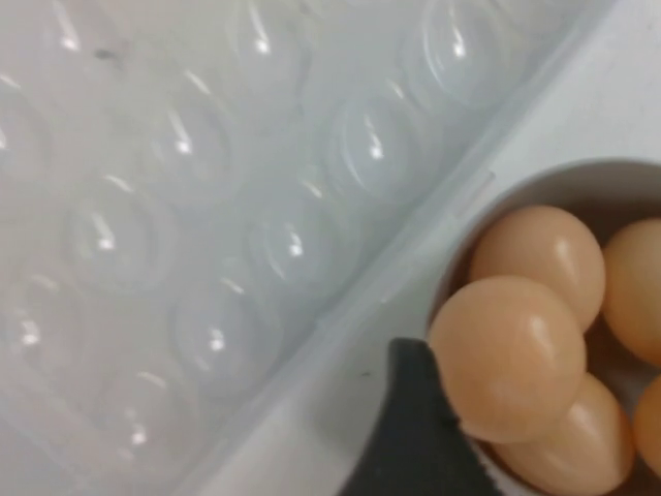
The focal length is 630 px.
[request] How much is the distance from the box at x=206, y=206 to pixel x=170, y=112, in millimeters? No need to be exact. Don't use digits.
[reply] forty millimetres
[request] Please report the distance between the lens and the box at x=206, y=206. [millimeters] No need to be exact. Don't use digits.
[reply] two hundred fifty millimetres
[request] So how far away from us is pixel x=192, y=386 in this picture, in millimeters? No need to be exact. Don't use digits.
[reply] two hundred fifty millimetres
[request] Next, the distance between pixel x=252, y=371 and pixel x=192, y=386. [millimeters] No need to be exact. Don't use digits.
[reply] twenty-five millimetres
[request] Pixel x=131, y=438 closer than 600 millimetres to the lens?
[reply] yes
